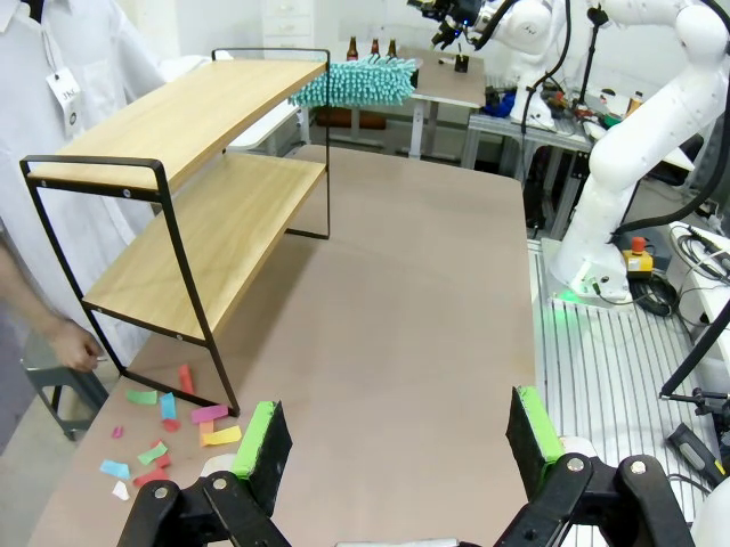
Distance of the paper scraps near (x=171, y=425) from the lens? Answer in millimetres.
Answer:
489
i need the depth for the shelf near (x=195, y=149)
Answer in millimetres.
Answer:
328
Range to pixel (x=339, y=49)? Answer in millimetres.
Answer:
2181
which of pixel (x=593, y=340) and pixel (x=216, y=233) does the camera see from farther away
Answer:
pixel (x=593, y=340)
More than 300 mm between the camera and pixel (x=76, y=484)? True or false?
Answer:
True.
